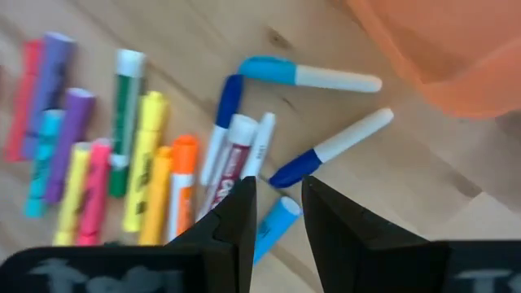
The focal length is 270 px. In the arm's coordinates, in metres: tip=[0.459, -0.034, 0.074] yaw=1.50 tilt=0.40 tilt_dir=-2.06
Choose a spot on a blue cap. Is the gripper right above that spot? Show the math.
Blue cap: pixel (304, 165)
Spot straight below the gripper: (313, 155)
Offset right in the image ~ -0.005 m
Offset up in the image ~ -0.007 m
Image right, in the arm's axes = (cos(yaw), sin(yaw)) = (cos(1.50), sin(1.50)) = (0.071, 0.997)
Image up, in the arm's axes = (-sin(yaw), cos(yaw)) = (-0.997, 0.071)
Move = offset right * image right + offset up * image up = -0.005 * (0.071, 0.997) + (-0.007) * (-0.997, 0.071) = (0.007, -0.005) m
New position = tip + move = (0.459, -0.034) + (0.007, -0.005) = (0.466, -0.039) m
Length of the move = sqrt(0.007**2 + (-0.005)**2) = 0.009 m
Lined up (within 0.02 m)? 0.009 < 0.02, so yes
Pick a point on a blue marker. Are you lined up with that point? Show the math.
Blue marker: pixel (269, 68)
Spot straight below the gripper: (313, 155)
Offset right in the image ~ -0.030 m
Offset up in the image ~ 0.054 m
Image right, in the arm's axes = (cos(yaw), sin(yaw)) = (cos(1.50), sin(1.50)) = (0.071, 0.997)
Image up, in the arm's axes = (-sin(yaw), cos(yaw)) = (-0.997, 0.071)
Move = offset right * image right + offset up * image up = -0.030 * (0.071, 0.997) + 0.054 * (-0.997, 0.071) = (-0.056, -0.026) m
New position = tip + move = (0.459, -0.034) + (-0.056, -0.026) = (0.403, -0.060) m
Length of the move = sqrt((-0.056)**2 + (-0.026)**2) = 0.062 m
Lined up (within 0.02 m)? 0.062 >= 0.02, so no
